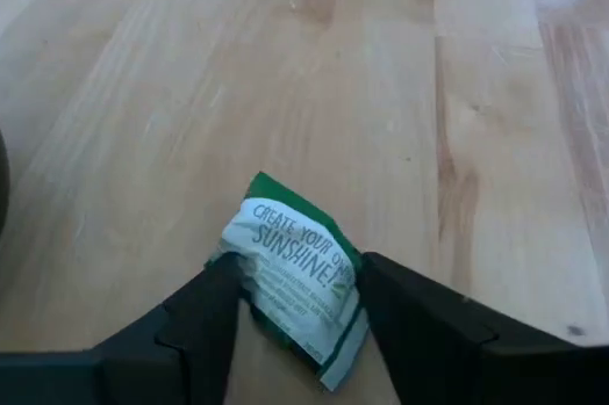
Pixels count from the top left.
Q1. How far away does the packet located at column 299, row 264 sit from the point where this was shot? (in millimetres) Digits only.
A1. 103

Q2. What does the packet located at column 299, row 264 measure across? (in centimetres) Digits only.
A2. 3.3

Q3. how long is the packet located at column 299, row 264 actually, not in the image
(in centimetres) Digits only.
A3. 4.9

